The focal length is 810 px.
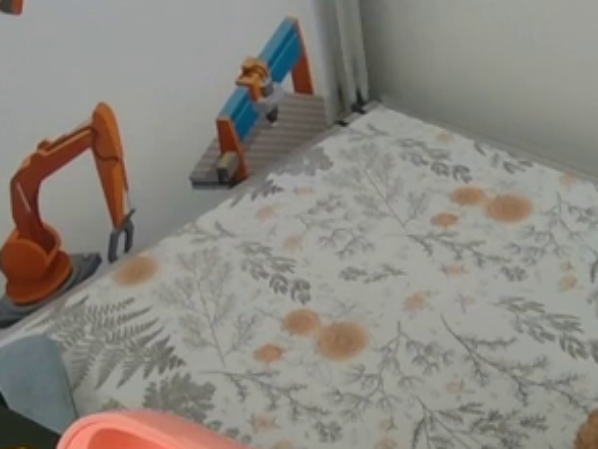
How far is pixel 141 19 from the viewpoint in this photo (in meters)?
0.756

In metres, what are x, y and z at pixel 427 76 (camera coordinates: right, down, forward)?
(0.141, -0.160, 0.901)

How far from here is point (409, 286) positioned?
0.638 metres

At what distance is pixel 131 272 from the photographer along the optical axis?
0.720 metres

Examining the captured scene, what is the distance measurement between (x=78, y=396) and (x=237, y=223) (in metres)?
0.227

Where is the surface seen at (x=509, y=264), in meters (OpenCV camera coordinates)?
(0.168, 0.032, 0.639)

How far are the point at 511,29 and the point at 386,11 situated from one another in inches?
6.76

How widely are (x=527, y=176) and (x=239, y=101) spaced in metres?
0.311

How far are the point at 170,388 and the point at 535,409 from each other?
263 mm

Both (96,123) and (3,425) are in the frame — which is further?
(96,123)

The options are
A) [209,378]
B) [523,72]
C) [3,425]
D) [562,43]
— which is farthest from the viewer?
[523,72]

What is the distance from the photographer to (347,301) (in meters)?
0.637

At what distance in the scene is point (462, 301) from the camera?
61.4 centimetres

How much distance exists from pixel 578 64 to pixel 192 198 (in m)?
0.405

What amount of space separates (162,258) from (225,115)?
0.198 m

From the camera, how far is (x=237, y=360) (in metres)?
0.605

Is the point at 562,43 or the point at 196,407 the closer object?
the point at 196,407

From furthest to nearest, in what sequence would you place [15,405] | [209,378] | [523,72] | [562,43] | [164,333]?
[523,72] → [562,43] → [164,333] → [209,378] → [15,405]

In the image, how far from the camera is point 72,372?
0.629 m

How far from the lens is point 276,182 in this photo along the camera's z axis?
79.7 cm

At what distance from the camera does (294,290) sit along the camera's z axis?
2.167ft

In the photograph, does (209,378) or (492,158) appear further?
(492,158)

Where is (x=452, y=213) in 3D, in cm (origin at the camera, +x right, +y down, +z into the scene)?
(13.4, -0.9, 70.6)
